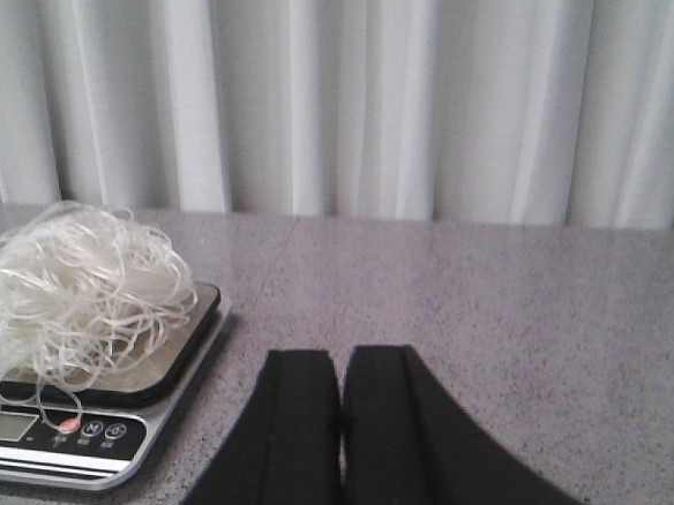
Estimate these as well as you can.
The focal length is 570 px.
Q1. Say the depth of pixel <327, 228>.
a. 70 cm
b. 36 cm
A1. a

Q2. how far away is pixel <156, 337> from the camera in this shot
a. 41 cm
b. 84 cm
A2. a

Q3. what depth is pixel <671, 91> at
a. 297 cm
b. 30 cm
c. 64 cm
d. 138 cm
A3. c

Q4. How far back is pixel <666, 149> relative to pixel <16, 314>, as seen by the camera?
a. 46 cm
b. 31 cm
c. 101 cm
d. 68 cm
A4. b

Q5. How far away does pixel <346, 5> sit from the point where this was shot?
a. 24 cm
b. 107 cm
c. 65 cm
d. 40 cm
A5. c

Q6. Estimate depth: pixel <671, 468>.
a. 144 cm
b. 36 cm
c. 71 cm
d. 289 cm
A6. b

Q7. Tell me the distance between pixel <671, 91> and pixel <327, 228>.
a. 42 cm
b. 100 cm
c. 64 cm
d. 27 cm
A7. a

